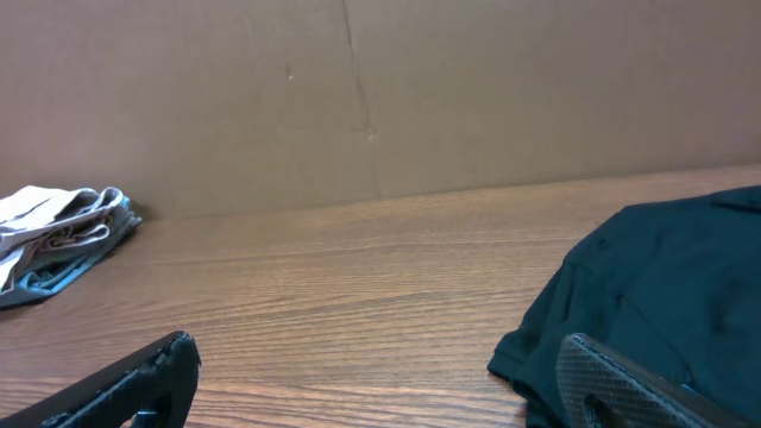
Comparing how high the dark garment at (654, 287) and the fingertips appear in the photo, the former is higher.
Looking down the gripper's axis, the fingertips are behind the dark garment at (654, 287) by 19.1 centimetres.
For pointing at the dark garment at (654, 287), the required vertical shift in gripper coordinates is down.
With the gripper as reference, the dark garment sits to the right.
